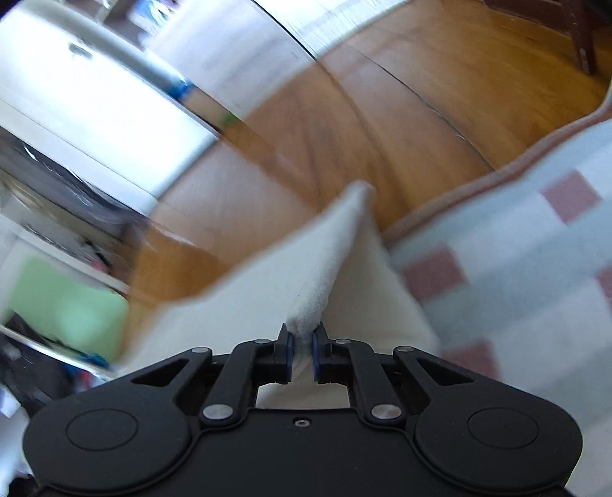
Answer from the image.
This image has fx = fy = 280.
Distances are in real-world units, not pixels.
pixel (327, 36) distance from pixel (409, 292): 110.9 centimetres
spatial distance pixel (217, 280) to pixel (462, 277): 41.8 centimetres
viewer distance to pixel (409, 292): 29.4 centimetres
